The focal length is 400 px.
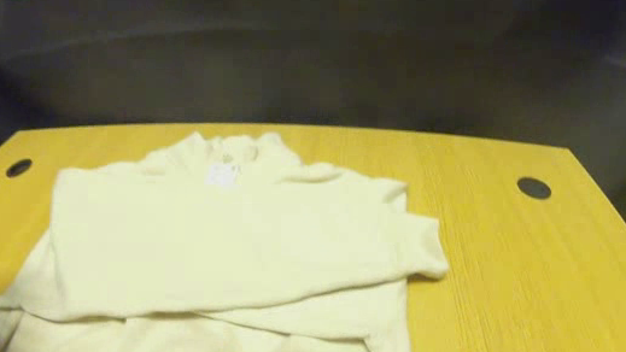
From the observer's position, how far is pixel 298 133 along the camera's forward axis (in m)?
0.647

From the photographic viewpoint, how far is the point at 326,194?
0.474 metres

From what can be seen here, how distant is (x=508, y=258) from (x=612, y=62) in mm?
501

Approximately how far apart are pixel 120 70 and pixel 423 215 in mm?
580

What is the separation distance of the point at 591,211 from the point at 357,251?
0.395m

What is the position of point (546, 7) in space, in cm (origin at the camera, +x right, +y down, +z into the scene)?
(36.3, -32.9, 49.4)

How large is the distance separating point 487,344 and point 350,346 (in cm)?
12.8

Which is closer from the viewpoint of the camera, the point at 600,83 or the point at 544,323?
the point at 544,323

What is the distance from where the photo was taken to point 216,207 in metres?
0.441

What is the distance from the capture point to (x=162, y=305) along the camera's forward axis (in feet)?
0.988

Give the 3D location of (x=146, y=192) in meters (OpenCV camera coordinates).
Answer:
(-0.208, 0.018, 0.453)

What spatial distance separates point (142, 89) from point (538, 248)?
2.263 ft

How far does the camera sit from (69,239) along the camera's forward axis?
0.357 metres

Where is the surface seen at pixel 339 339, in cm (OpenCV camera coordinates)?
(1.9, 15.0, 28.9)

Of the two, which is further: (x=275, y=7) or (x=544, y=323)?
(x=275, y=7)

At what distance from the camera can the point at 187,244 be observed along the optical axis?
1.233ft

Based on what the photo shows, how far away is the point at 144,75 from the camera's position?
0.626 metres

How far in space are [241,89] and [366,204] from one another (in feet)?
1.104

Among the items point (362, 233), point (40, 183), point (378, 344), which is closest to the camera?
point (378, 344)

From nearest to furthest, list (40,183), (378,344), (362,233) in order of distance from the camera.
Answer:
(378,344) → (362,233) → (40,183)

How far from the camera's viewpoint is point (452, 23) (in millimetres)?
540

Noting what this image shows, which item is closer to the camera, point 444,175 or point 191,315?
point 191,315

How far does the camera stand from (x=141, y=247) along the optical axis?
36.3cm
